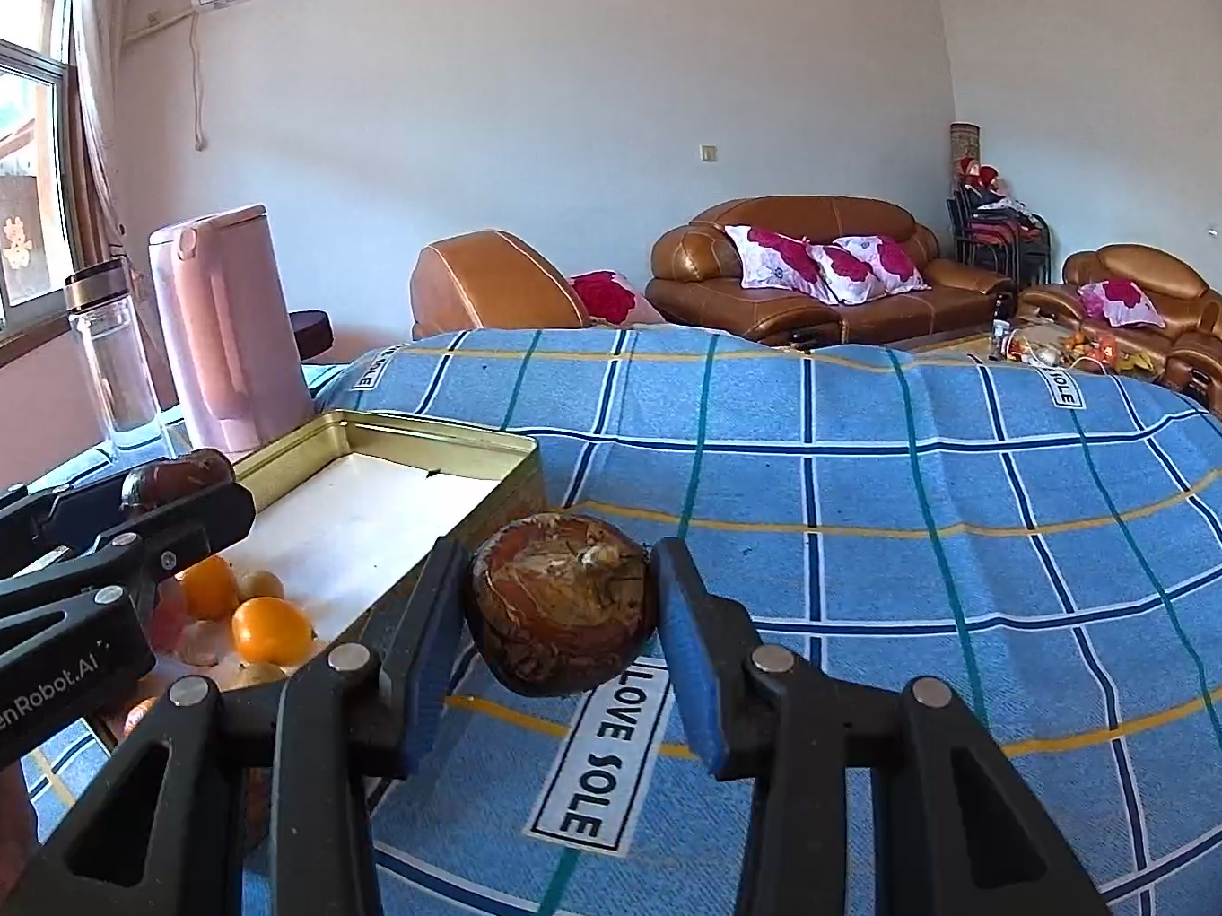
### Is the claim 'the pink jug is nearer the camera than the mottled brown round fruit near (561,607)' true?
No.

### After a 180-degree roll of the camera about its lens axis, is the pink jug pictured to the right or left of the mottled brown round fruit near (561,607)?
Right.

### Which side of the pink jug would I tap, right or left as seen in the image, to move it closer to the mottled brown round fruit near (561,607)?
Left.

### If fog creeps into the image from the top edge, which of the mottled brown round fruit near (561,607) or the pink jug is swallowed first?
The pink jug.

